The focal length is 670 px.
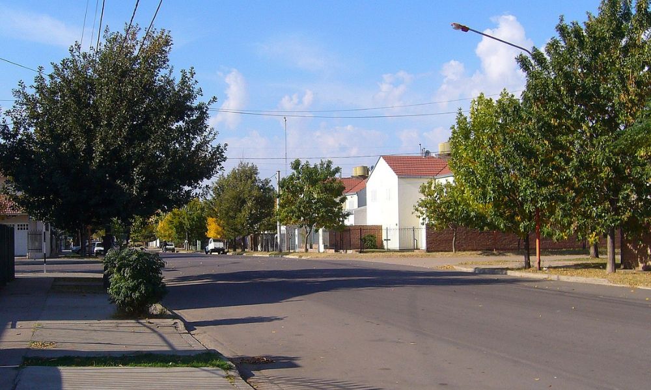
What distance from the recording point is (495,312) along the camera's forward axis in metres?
13.8

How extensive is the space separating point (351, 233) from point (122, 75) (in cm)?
3805

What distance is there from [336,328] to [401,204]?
40311 millimetres

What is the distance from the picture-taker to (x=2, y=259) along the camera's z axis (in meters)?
20.1

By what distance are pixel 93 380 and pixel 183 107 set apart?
14.8 m

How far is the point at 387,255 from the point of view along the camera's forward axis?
148 ft

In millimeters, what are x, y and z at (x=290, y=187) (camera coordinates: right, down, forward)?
(-2763, -594, 53000)

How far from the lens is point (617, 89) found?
21078 mm

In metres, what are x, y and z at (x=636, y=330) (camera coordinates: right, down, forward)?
(5.19, 2.27, 11.16)

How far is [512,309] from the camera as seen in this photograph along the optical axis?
568 inches

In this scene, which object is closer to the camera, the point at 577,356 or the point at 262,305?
the point at 577,356

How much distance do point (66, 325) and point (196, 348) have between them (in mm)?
3320

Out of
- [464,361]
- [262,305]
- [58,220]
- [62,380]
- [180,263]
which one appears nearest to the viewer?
[62,380]

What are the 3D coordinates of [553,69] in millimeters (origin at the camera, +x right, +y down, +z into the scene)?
(7647, -4222, 22391)

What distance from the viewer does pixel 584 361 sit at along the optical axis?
28.7 ft

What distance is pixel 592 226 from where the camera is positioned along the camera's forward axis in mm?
22422

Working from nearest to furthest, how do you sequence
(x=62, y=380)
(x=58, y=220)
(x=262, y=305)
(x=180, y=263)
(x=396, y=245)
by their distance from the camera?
(x=62, y=380)
(x=262, y=305)
(x=58, y=220)
(x=180, y=263)
(x=396, y=245)

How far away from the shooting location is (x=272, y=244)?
2694 inches

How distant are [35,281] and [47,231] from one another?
97.9ft

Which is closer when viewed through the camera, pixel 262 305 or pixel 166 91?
pixel 262 305

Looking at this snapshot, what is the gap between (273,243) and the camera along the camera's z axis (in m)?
68.2

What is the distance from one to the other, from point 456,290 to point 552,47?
9.62m
